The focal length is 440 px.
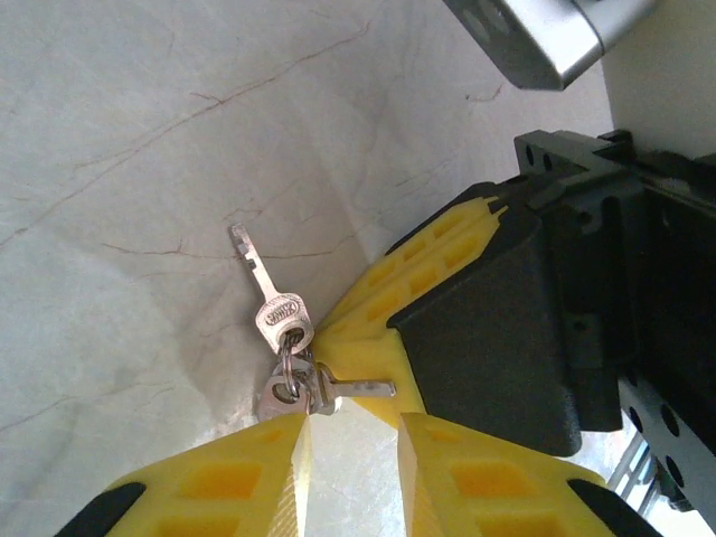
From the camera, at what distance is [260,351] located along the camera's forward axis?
119mm

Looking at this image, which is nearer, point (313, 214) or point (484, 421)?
point (484, 421)

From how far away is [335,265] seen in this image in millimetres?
134

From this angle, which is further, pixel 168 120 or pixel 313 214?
pixel 313 214

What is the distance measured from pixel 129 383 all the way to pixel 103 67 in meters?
0.070

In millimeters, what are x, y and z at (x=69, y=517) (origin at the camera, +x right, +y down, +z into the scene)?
(-59, 52, 92)

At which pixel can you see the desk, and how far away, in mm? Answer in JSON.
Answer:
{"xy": [135, 134], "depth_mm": 99}

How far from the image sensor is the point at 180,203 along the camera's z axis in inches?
4.14

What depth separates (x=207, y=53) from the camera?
109 mm

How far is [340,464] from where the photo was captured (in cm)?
13.6

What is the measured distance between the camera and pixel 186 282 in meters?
0.106

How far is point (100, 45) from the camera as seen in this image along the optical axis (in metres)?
0.094

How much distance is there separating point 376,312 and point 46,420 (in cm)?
7.6

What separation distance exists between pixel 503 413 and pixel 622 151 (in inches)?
2.76

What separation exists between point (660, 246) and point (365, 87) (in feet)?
0.312

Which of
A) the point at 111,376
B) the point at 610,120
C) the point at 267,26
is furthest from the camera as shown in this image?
the point at 610,120

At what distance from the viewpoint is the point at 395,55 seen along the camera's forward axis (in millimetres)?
149

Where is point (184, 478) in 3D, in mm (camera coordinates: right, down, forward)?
(-25, 31, 65)
